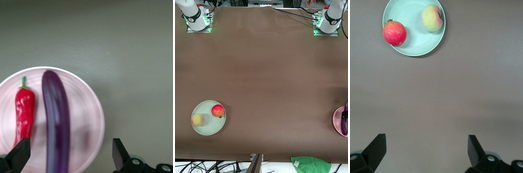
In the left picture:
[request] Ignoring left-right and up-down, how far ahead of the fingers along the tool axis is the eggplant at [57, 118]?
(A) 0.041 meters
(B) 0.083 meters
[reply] A
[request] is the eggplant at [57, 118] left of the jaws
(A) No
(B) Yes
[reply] B
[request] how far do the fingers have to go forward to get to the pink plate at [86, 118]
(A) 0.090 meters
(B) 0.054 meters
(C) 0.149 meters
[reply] A
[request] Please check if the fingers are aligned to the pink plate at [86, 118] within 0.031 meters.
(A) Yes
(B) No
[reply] A
